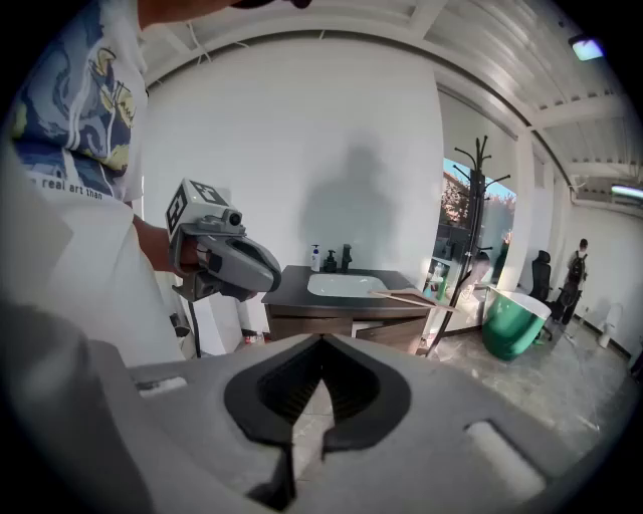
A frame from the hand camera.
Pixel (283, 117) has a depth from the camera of 0.81 metres.
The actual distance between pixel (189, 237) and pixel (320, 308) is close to 0.54 metres.
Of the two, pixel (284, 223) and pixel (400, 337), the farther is pixel (284, 223).
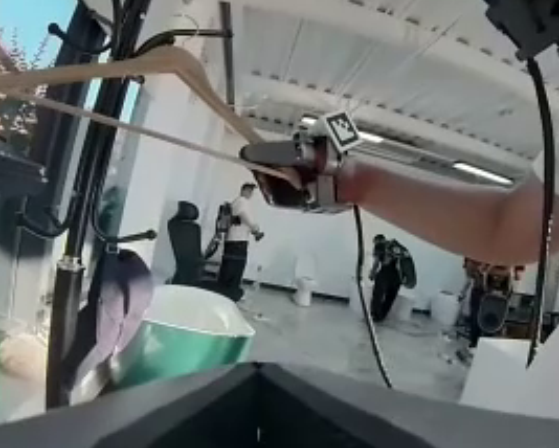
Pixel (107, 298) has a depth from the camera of 0.48 metres.
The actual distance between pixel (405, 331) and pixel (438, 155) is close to 2.49 metres.
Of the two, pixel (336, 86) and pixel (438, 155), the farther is pixel (438, 155).
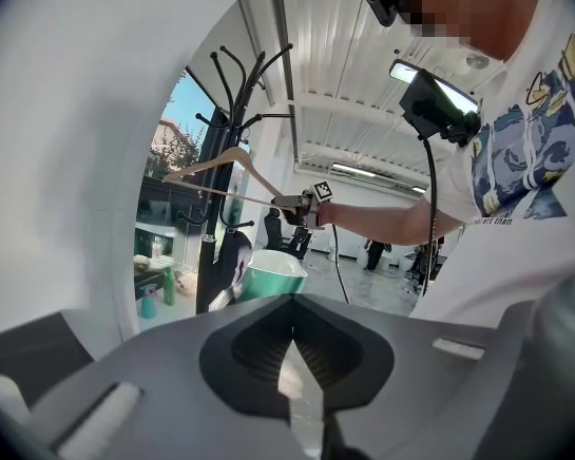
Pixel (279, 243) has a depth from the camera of 2.76 metres.
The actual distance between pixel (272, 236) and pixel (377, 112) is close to 2.57 metres.
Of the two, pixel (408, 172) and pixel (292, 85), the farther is pixel (408, 172).
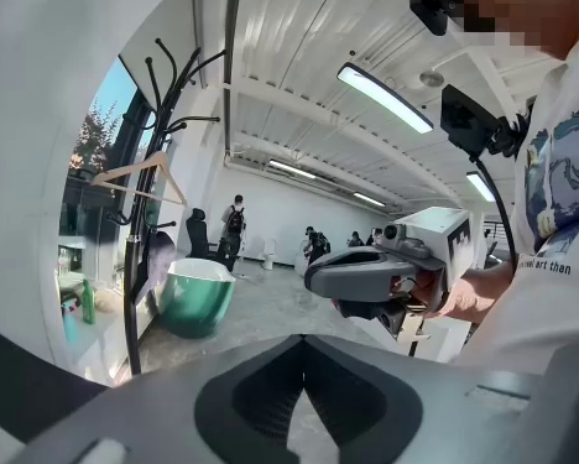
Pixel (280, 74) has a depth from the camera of 1.88 metres.
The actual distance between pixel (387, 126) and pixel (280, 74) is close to 1.59 metres.
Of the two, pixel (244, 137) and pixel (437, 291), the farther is pixel (244, 137).
